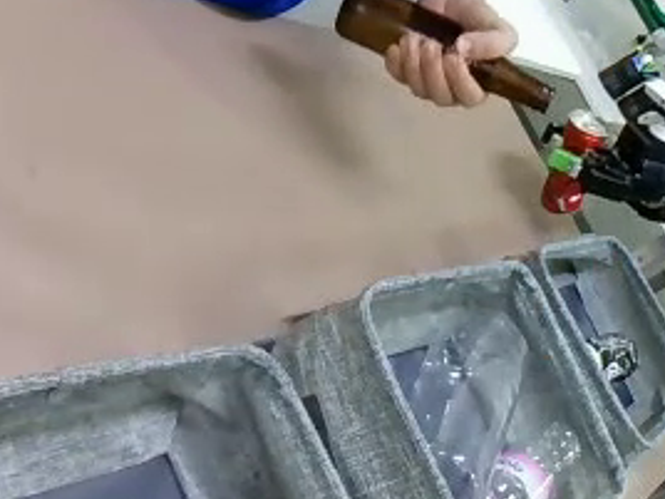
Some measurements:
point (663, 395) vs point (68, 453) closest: point (68, 453)
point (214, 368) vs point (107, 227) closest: point (214, 368)
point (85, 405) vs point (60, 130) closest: point (85, 405)
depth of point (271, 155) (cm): 74.4
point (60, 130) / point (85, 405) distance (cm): 21.4
